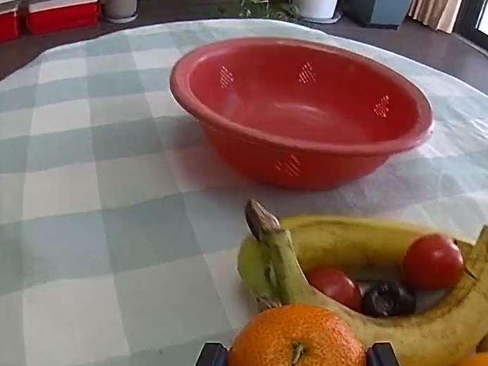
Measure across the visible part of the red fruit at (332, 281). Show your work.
True span ≈ 3.1 cm
Opposite edges: (313, 270), (361, 299)
Apparent span = √((361 - 313)² + (299 - 270)²) = 56 px
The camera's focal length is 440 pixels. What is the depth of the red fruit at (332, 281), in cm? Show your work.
Depth = focal length · true span / apparent span = 440 · 3.1 / 56 = 24.4 cm
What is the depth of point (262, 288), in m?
0.224
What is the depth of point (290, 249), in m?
0.220
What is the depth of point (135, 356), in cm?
22.2
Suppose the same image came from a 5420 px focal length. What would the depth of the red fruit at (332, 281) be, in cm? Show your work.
Depth = focal length · true span / apparent span = 5420 · 3.1 / 56 = 300.0 cm
